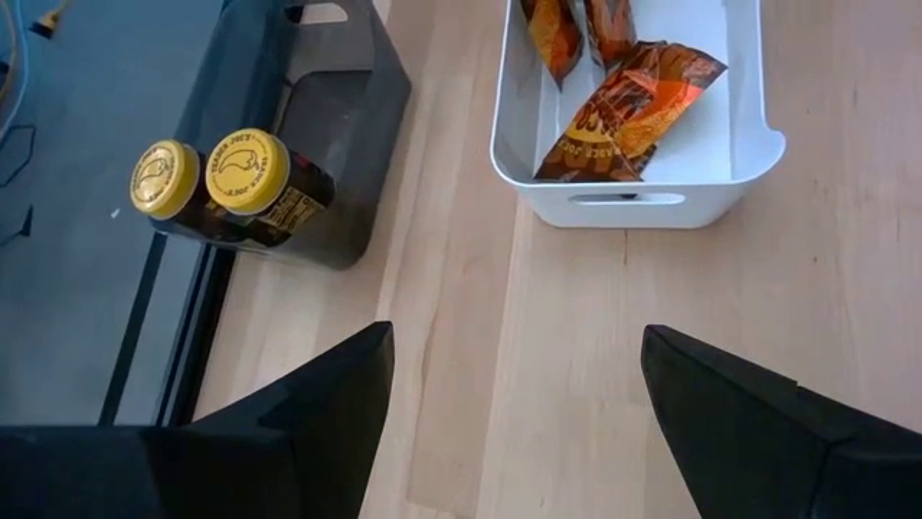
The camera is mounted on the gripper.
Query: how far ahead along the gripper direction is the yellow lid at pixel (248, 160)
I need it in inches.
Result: 6.7 inches
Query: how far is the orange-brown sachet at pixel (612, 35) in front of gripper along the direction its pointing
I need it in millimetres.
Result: 228 millimetres
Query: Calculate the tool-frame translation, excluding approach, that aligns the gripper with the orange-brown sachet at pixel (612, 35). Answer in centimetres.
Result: right 8.2 centimetres / up 9.2 centimetres
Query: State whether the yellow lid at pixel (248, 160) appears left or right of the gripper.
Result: left
